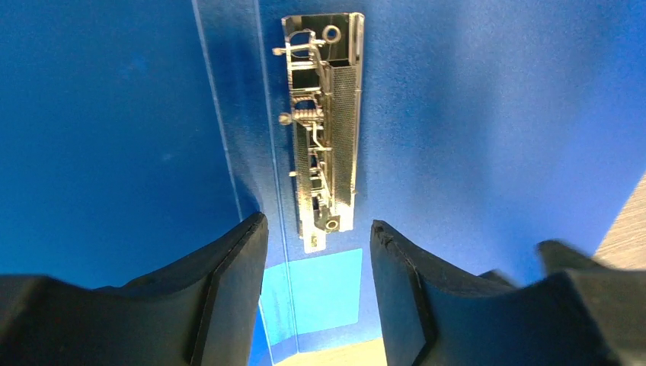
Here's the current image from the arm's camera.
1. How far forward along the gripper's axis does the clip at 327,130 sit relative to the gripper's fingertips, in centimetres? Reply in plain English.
Along the gripper's pointing direction, the clip at 327,130 lies ahead of the fingertips by 2.1 centimetres.
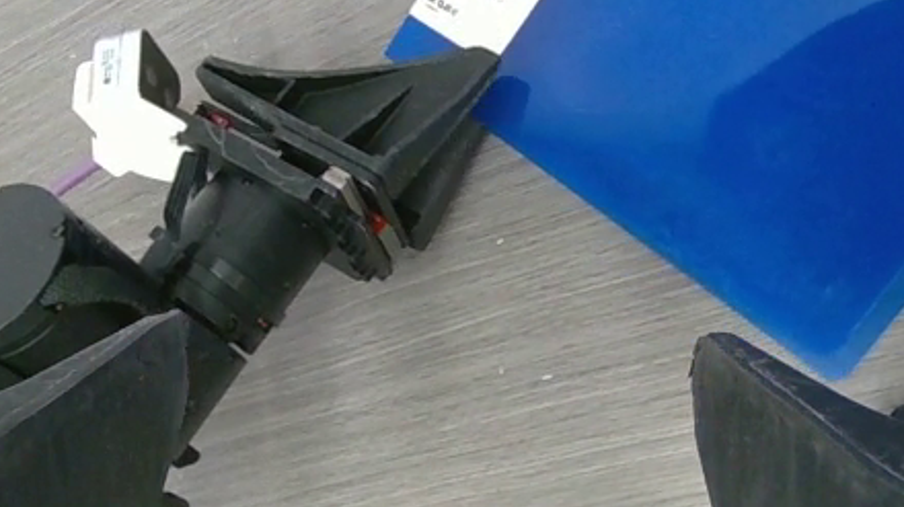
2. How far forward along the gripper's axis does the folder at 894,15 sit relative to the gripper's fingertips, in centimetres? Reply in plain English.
Along the gripper's pointing direction, the folder at 894,15 lies ahead of the fingertips by 19.8 centimetres.
